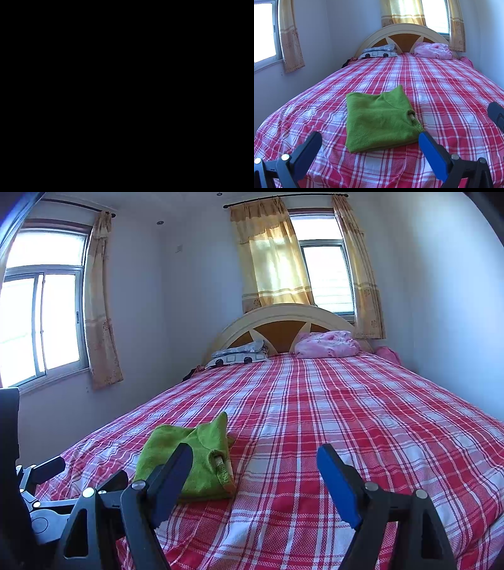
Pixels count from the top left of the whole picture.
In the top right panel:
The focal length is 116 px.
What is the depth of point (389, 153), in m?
0.266
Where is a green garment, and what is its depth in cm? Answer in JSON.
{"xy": [380, 119], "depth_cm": 32.2}
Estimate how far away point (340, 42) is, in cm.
209.7
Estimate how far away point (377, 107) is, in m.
0.383
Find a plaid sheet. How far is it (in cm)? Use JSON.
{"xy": [439, 87], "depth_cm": 55.5}
